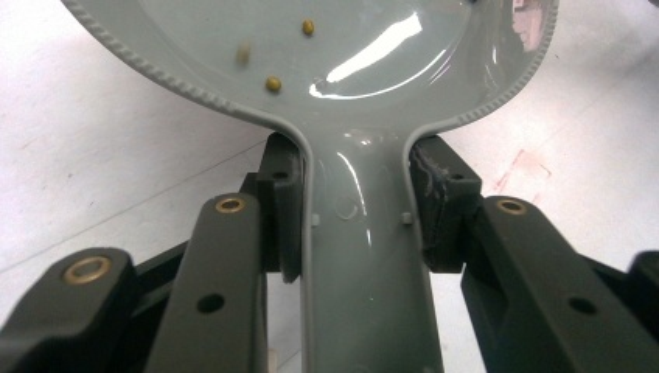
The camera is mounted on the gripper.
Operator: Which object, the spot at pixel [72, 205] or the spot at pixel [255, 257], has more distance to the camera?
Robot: The spot at pixel [72, 205]
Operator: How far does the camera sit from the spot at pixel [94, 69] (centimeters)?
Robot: Approx. 17.2 cm
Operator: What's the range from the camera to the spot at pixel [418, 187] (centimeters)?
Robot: Approx. 9.0 cm
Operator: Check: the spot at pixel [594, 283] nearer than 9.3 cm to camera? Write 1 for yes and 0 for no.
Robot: 1
